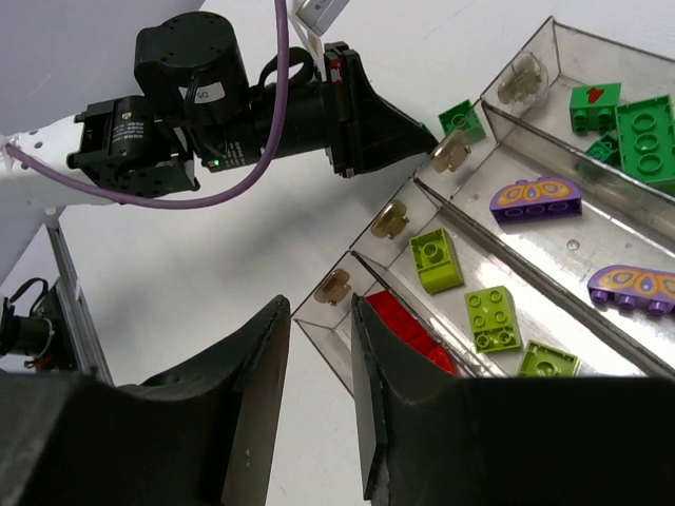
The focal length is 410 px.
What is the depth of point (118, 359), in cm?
59.1
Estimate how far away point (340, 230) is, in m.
0.45
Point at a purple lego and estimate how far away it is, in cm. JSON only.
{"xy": [546, 197], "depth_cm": 30.5}
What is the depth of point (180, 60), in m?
0.26
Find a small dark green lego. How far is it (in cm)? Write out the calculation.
Pixel: (594, 104)
Edges: (594, 86), (598, 131)
Span in the image = √((598 − 594)² + (131 − 86)²) = 45 px
Physical span ≈ 3.4 cm
Distance from the camera = focal length × physical span / span in the image = 410 × 3.4 / 45 = 31.0 cm
